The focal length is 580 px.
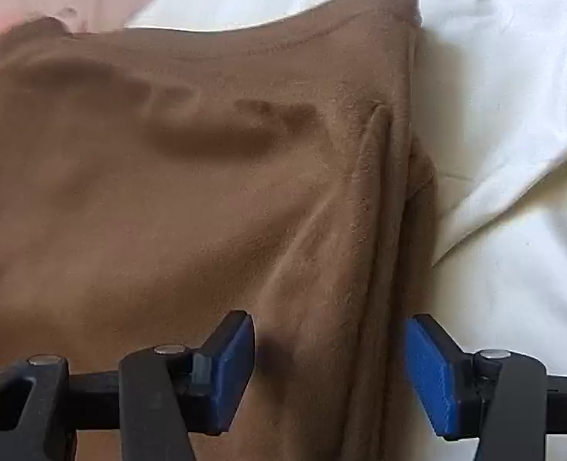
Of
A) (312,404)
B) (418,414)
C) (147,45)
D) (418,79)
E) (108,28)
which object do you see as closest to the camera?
(312,404)

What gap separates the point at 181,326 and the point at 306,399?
0.159 feet

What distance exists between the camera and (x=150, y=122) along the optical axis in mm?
239

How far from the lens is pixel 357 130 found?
18.9 cm

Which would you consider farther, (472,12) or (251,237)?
(472,12)

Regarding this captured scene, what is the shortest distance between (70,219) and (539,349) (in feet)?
0.631

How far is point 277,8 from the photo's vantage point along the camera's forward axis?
273 millimetres

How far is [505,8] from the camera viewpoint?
218mm

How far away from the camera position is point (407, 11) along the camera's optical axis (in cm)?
20.6

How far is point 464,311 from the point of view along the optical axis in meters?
0.185

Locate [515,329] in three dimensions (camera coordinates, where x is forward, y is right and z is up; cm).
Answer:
(17.5, 7.5, -3.3)

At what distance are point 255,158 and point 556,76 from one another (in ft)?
0.391

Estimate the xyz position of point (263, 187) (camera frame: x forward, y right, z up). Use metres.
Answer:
(0.206, -0.007, 0.015)

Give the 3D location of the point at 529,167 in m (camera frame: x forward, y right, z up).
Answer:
(0.186, 0.085, 0.021)

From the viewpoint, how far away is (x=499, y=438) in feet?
0.221

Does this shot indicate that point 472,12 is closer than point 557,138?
No

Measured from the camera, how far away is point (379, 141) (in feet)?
0.608

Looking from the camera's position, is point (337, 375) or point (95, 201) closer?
point (337, 375)

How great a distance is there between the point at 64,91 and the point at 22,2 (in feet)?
0.622

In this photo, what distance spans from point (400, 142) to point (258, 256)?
0.060 m

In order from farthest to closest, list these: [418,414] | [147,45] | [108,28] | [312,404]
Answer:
[108,28], [147,45], [418,414], [312,404]

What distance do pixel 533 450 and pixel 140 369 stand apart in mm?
61

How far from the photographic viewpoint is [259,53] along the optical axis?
23.3 centimetres
